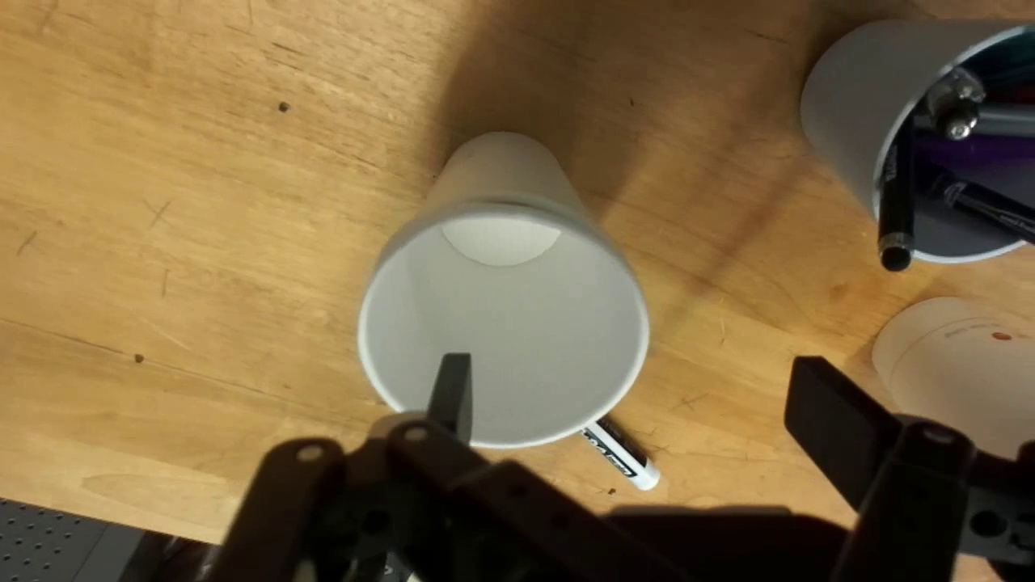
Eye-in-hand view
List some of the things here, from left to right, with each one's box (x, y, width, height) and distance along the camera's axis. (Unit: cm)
1. white paper cup: [357, 133, 291, 315]; 28.5 cm
2. white marker: [581, 416, 79, 75]; 34.0 cm
3. gray cup: [801, 20, 234, 244]; 20.4 cm
4. white paper cup: [872, 297, 163, 161]; 28.4 cm
5. black pen: [878, 118, 37, 154]; 17.3 cm
6. black pen: [915, 156, 120, 88]; 21.5 cm

